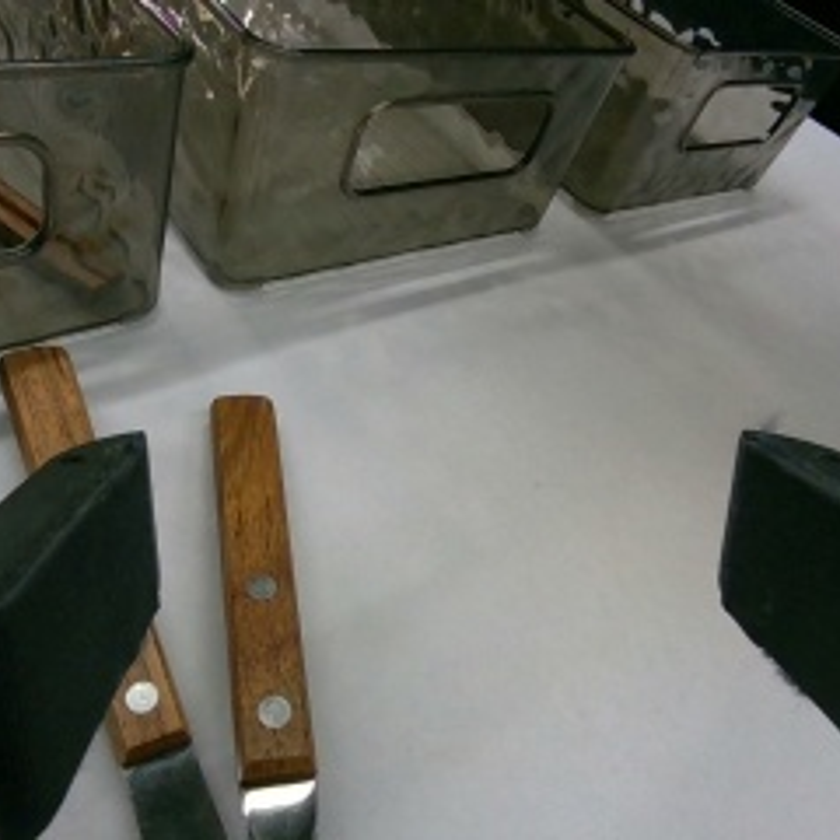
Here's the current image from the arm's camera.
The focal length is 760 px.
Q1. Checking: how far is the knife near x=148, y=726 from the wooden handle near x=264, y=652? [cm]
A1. Looks like 2.4 cm.

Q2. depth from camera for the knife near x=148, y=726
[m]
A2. It's roughly 0.137 m from the lens.

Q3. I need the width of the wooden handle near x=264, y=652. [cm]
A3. 1.3 cm or so.

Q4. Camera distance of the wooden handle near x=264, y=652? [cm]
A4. Roughly 14.2 cm from the viewpoint.

